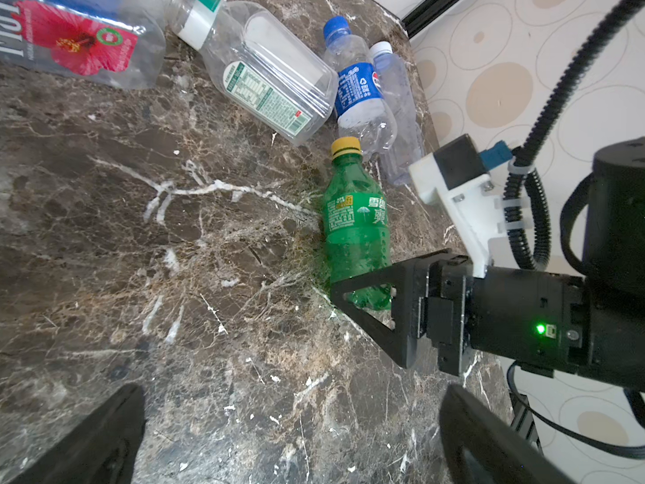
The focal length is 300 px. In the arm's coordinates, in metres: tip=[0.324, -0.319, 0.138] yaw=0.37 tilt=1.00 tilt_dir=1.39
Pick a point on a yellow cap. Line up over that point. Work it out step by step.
Yellow cap: pixel (346, 147)
Going straight down, the gripper lands at: (160, 377)
Error right in the image ~ 0.136 m
Error up in the image ~ 0.188 m
Image right, in the arm's axes = (cos(yaw), sin(yaw)) = (cos(0.37), sin(0.37)) = (0.932, 0.362)
Image up, in the arm's axes = (-sin(yaw), cos(yaw)) = (-0.362, 0.932)
Move = error right * image right + error up * image up = 0.136 * (0.932, 0.362) + 0.188 * (-0.362, 0.932) = (0.059, 0.224) m
New position = tip + move = (0.324, -0.319) + (0.059, 0.224) = (0.383, -0.095) m
Distance to move = sqrt(0.059**2 + 0.224**2) = 0.232 m
Lined up before moving (within 0.02 m)? 0.232 >= 0.02, so no
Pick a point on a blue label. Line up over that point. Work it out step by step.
Blue label: pixel (360, 88)
Going straight down, the gripper lands at: (160, 377)
Error right in the image ~ 0.156 m
Error up in the image ~ 0.260 m
Image right, in the arm's axes = (cos(yaw), sin(yaw)) = (cos(0.37), sin(0.37)) = (0.932, 0.362)
Image up, in the arm's axes = (-sin(yaw), cos(yaw)) = (-0.362, 0.932)
Move = error right * image right + error up * image up = 0.156 * (0.932, 0.362) + 0.260 * (-0.362, 0.932) = (0.051, 0.299) m
New position = tip + move = (0.324, -0.319) + (0.051, 0.299) = (0.375, -0.020) m
Distance to move = sqrt(0.051**2 + 0.299**2) = 0.303 m
Lined up before moving (within 0.02 m)? 0.303 >= 0.02, so no
